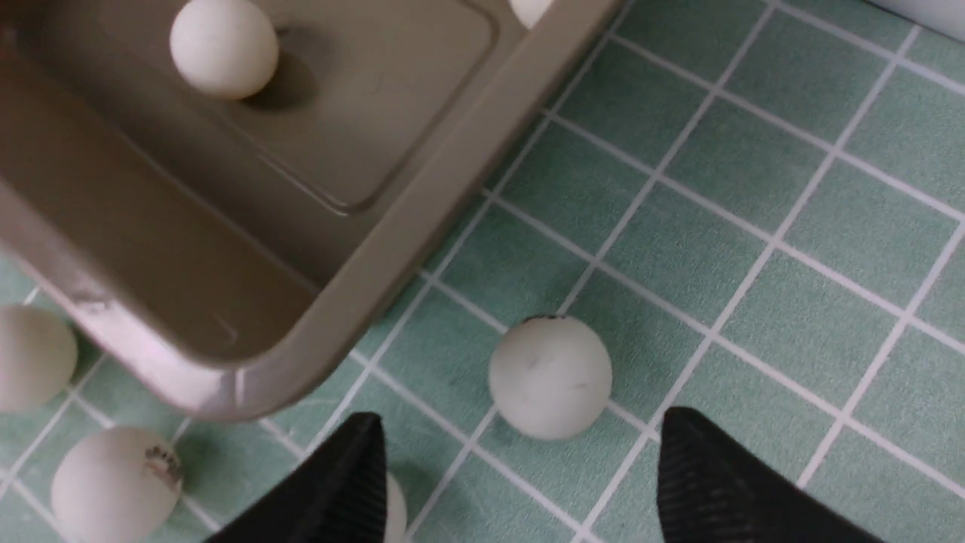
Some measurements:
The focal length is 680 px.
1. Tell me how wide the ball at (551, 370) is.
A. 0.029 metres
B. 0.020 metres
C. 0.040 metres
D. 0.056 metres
C
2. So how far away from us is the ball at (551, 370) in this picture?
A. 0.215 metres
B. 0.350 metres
A
